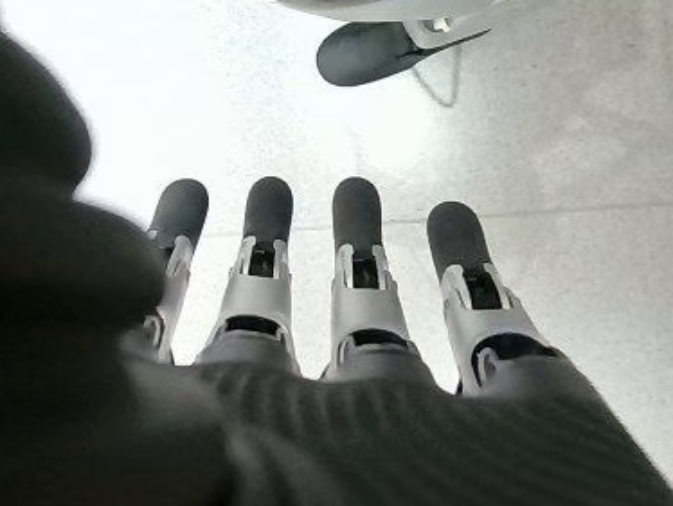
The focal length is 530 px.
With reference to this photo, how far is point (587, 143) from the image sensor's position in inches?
18.01

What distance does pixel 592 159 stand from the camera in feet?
1.516

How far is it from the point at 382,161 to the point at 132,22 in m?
0.273

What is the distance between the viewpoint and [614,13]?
417mm

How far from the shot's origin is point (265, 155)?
0.505m

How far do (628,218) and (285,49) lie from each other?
324 millimetres

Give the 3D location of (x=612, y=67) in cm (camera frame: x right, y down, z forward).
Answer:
(21.3, -14.5, 43.2)

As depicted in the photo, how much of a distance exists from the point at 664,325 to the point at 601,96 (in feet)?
0.685

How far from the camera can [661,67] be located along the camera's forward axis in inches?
16.85

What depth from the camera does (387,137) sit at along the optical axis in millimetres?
481

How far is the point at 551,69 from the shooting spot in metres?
0.439

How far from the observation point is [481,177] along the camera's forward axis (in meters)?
0.482

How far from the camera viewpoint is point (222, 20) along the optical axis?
0.462 metres

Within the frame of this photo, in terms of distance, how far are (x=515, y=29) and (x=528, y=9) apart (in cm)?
1.6

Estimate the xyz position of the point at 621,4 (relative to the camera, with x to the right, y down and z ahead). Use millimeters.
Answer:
(213, -188, 414)

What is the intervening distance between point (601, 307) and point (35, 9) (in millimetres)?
604

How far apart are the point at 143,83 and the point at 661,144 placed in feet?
1.486

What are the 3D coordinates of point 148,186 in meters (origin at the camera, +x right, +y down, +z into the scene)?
(-0.196, -0.069, 0.536)
